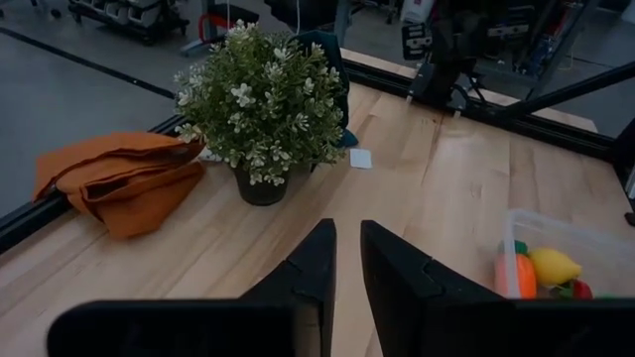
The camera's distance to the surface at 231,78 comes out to 0.300 m.
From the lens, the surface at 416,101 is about 0.760 m away.
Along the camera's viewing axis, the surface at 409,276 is 0.067 m out.
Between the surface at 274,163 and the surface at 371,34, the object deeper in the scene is the surface at 371,34.
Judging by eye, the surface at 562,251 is 0.401 m from the camera.
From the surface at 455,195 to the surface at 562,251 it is 0.159 m.
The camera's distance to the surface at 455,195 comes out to 0.519 m.
